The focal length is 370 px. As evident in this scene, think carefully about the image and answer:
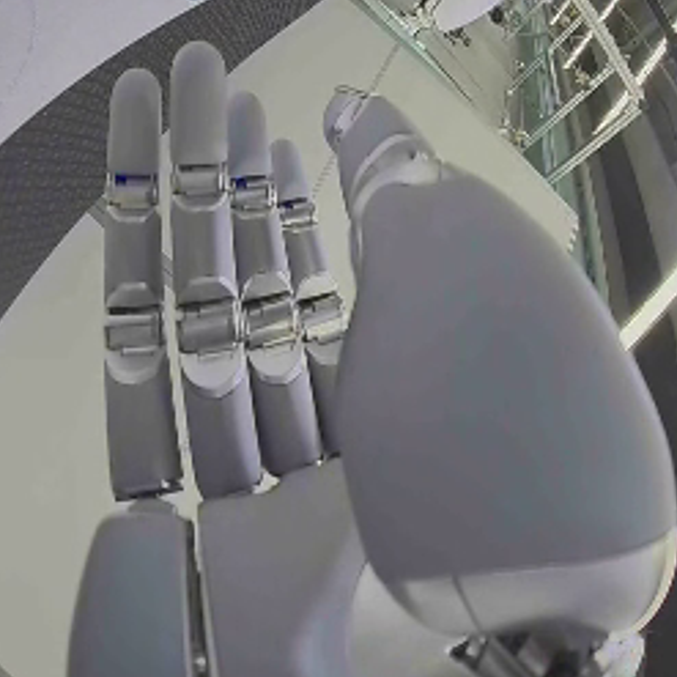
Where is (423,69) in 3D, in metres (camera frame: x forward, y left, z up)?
(0.949, -0.244, 0.631)

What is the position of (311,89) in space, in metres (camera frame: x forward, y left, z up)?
(0.867, 0.082, 0.510)

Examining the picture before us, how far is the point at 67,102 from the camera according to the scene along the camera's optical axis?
176 mm

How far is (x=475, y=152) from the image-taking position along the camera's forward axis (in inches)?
40.12

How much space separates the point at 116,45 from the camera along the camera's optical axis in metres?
0.18

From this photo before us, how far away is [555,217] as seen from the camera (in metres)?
1.13

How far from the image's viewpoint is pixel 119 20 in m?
0.17

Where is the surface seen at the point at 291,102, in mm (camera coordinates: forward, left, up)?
(860, 130, 472)

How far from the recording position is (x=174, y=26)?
0.23m

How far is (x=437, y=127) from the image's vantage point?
982 mm

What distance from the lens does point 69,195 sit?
9.60 inches

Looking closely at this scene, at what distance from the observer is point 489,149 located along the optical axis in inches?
40.46
